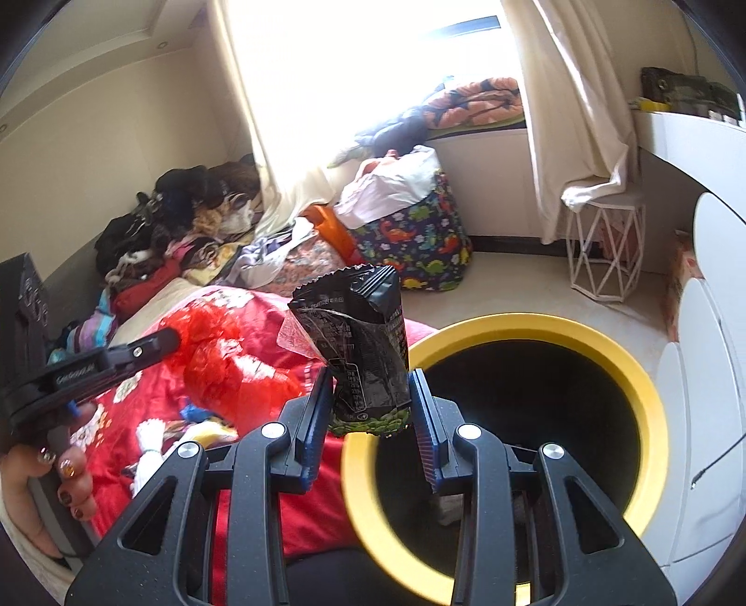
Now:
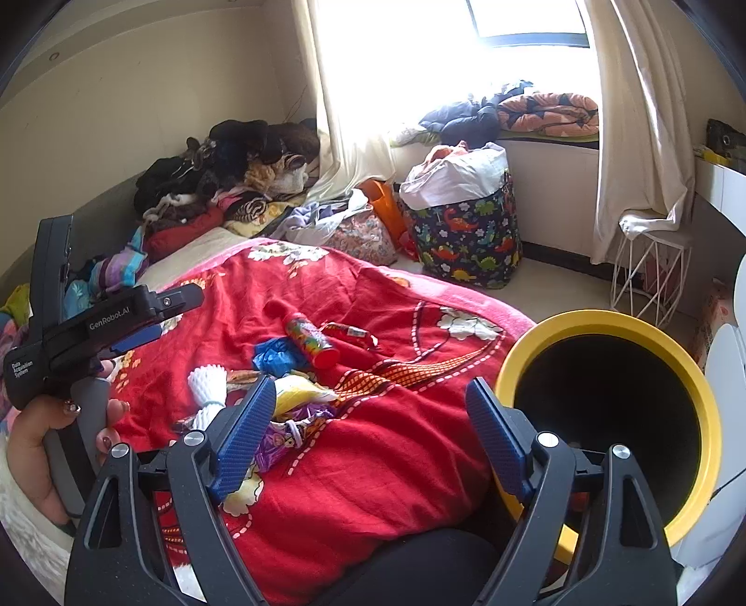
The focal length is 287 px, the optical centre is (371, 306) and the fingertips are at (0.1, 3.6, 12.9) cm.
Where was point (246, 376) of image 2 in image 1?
[177, 425]
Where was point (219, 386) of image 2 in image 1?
[156, 436]
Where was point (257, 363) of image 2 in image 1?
[184, 413]
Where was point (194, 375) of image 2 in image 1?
[139, 428]
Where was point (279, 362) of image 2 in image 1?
[199, 411]
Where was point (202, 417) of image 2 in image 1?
[142, 462]
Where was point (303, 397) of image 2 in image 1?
[209, 439]
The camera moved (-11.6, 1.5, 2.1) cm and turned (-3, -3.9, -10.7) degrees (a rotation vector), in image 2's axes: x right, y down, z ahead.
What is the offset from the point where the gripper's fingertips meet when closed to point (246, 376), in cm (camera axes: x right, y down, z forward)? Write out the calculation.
Match in image 1: (177, 425)
Lens distortion: too large to triangulate
Depth by eye: about 27.9 cm
Right of the camera: about -13.3 cm
Down from the camera: about 7.5 cm
Offset = (right, down, depth) - fingertips = (-13.3, 7.5, 27.9) - (0.1, 3.6, 12.9) = (-13.4, 3.9, 15.0) cm
Is that point where the fingertips would close? no
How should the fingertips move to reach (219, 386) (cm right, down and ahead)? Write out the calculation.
Match in image 1: (156, 436)
Lens distortion: too large to triangulate
Depth by eye: about 25.3 cm
Right of the camera: about -15.4 cm
Down from the camera: about 8.2 cm
Offset = (right, down, depth) - fingertips = (-15.4, 8.2, 25.3) - (0.1, 3.6, 12.9) = (-15.5, 4.6, 12.4) cm
Is that point where the fingertips would close? no
